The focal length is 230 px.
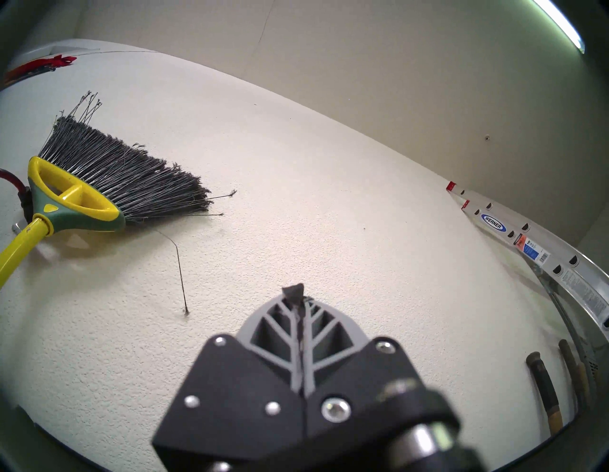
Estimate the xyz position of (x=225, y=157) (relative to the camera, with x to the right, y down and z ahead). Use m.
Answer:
(-0.202, -0.204, 0.599)

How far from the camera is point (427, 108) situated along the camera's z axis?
1.648m

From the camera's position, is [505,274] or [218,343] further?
[505,274]

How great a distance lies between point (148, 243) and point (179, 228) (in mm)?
54

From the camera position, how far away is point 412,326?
393 millimetres

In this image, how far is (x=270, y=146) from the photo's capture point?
0.798m

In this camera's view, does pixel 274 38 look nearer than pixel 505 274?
No

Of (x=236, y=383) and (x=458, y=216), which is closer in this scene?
(x=236, y=383)

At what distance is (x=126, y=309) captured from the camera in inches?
9.21

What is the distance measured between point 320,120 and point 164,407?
172.2 cm

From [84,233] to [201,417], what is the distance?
1.184 ft

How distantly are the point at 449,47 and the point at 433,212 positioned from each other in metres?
1.423

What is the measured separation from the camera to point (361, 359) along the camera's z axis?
7.2cm

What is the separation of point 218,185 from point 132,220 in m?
0.212

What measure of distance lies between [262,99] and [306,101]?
0.530 m

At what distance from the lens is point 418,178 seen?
1.411 metres

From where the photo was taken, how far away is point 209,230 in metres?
0.381

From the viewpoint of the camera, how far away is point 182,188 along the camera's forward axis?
385 mm

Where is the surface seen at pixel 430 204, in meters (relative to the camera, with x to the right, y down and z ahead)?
(0.604, -0.141, 1.045)

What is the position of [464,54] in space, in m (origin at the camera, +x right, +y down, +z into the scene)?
(1.206, -1.330, 1.370)

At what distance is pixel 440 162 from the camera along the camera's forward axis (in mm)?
1830

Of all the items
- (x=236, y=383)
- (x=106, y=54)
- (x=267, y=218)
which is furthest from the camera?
(x=106, y=54)

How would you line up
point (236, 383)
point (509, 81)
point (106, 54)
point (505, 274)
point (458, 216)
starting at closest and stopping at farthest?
point (236, 383) → point (505, 274) → point (458, 216) → point (106, 54) → point (509, 81)
